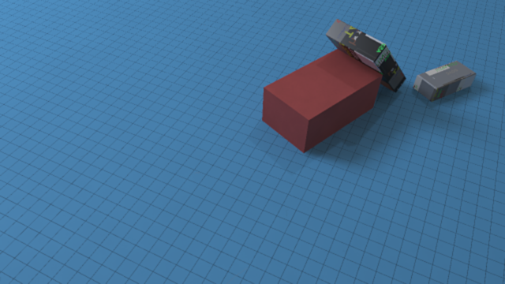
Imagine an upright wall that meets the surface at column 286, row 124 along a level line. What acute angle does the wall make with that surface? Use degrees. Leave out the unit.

0

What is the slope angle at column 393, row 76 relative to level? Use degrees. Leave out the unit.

90

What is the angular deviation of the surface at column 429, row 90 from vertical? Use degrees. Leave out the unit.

1

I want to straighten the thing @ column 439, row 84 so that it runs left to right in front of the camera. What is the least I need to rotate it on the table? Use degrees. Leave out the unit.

29

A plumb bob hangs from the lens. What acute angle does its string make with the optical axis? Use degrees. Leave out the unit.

45

